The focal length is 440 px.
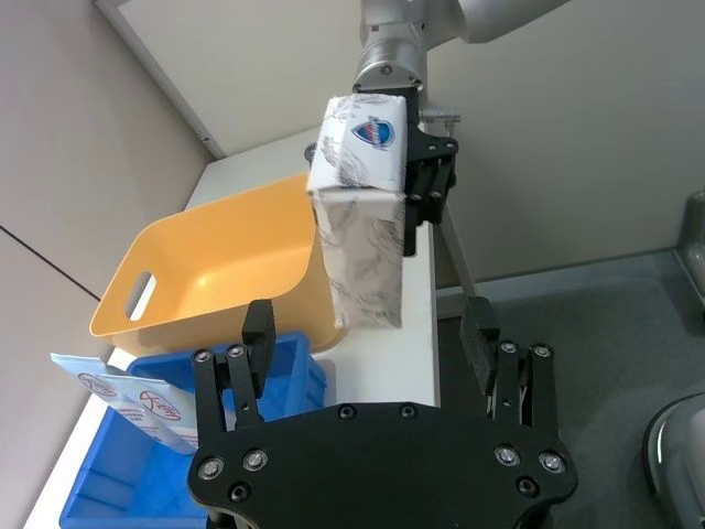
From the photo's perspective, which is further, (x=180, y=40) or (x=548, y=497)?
(x=180, y=40)

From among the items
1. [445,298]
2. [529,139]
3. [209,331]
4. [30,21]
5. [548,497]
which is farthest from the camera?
[445,298]

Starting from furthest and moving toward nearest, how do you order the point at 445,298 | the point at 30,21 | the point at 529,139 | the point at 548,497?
the point at 445,298, the point at 529,139, the point at 30,21, the point at 548,497

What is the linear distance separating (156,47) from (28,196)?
1.239 feet

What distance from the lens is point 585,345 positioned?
1162 millimetres

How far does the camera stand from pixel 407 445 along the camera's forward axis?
0.111 m

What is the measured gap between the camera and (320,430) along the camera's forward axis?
11.6cm

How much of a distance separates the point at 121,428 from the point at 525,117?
2.829 ft

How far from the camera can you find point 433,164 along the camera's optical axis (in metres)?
0.244

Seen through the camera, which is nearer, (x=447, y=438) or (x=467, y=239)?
(x=447, y=438)

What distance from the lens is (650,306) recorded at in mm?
1184

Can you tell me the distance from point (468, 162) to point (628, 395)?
0.685 metres

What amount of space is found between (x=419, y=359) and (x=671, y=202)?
36.42 inches

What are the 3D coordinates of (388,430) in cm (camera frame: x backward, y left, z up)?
(-11.5, -1.0, -4.4)

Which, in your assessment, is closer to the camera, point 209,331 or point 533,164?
point 209,331

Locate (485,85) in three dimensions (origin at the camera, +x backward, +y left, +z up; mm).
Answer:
(-815, -252, 340)

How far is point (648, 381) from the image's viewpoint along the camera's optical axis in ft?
3.430

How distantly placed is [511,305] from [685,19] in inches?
31.99

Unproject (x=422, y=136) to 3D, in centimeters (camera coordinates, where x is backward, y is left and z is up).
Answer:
(-25.3, -4.1, 7.6)

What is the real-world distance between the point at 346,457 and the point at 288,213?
441 millimetres

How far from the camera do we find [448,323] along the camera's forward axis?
133.4cm

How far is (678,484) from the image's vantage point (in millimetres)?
817

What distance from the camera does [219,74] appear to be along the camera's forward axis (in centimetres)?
81.0
